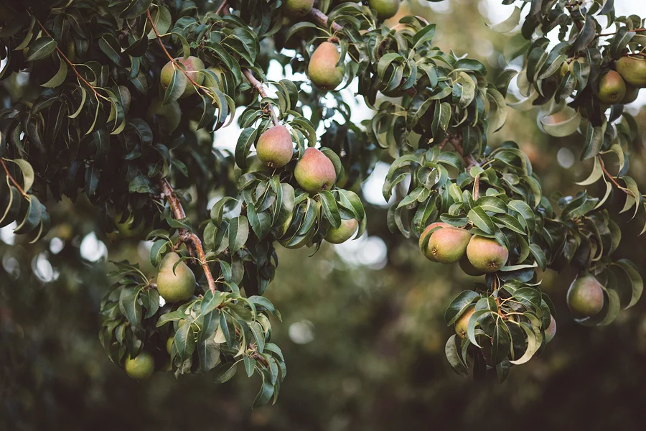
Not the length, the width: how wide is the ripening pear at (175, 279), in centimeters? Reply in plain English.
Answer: In reality, the ripening pear at (175, 279) is 6.5 centimeters wide.
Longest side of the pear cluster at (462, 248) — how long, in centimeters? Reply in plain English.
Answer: The maximum extent of the pear cluster at (462, 248) is roughly 14.9 centimeters.
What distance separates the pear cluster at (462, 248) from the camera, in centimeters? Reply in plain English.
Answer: The depth of the pear cluster at (462, 248) is 152.2 centimeters.
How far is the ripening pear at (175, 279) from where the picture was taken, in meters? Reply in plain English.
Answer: The ripening pear at (175, 279) sits 1.519 meters from the camera.
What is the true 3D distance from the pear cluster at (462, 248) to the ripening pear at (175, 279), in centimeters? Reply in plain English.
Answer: The Euclidean distance from the pear cluster at (462, 248) to the ripening pear at (175, 279) measures 48.0 centimeters.
